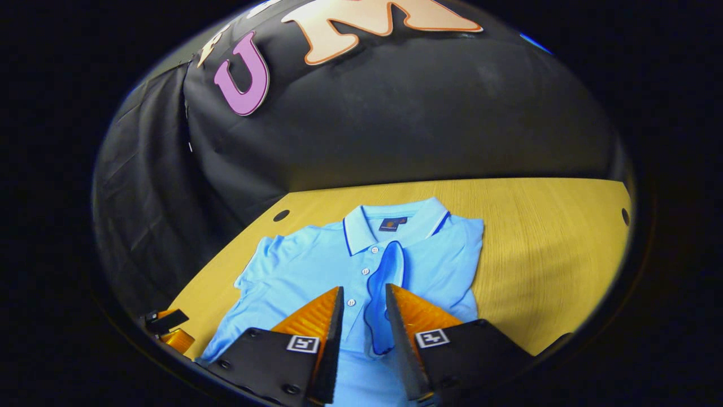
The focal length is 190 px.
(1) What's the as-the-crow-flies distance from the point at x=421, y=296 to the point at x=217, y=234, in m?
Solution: 0.892 m
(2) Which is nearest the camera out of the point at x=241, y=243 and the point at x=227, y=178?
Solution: the point at x=241, y=243
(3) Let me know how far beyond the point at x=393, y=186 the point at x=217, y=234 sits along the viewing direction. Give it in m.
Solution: 0.259 m
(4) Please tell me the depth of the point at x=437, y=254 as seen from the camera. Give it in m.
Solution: 0.186 m
